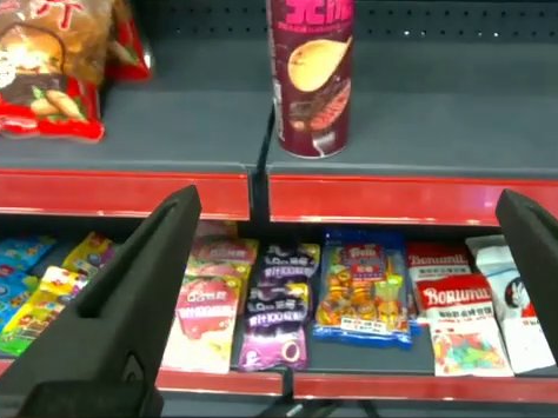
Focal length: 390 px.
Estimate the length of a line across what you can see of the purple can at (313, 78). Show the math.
Physical size ~ 5.9 cm
Edge pixels: (273, 78), (350, 78)
Apparent size = 350 - 273 = 77 px
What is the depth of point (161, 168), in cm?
32.7
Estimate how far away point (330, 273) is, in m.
0.707
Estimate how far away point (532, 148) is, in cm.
34.7
